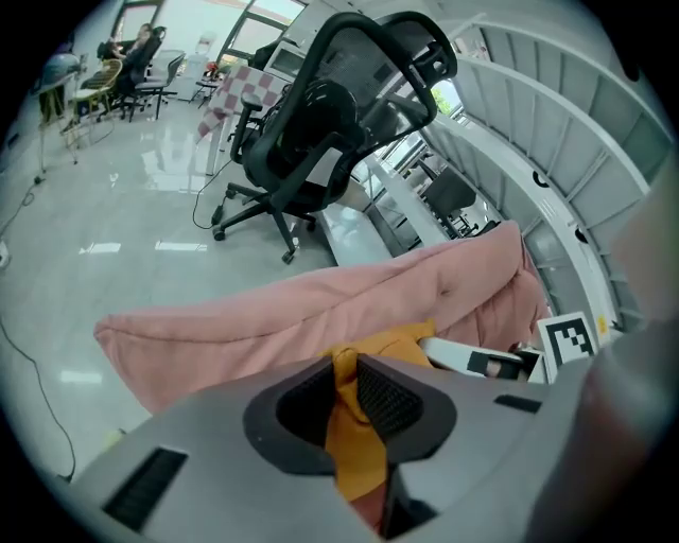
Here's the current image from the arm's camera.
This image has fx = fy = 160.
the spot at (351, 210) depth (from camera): 133.9 cm
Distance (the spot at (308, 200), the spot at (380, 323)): 60.7 cm
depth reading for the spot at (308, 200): 63.0 cm
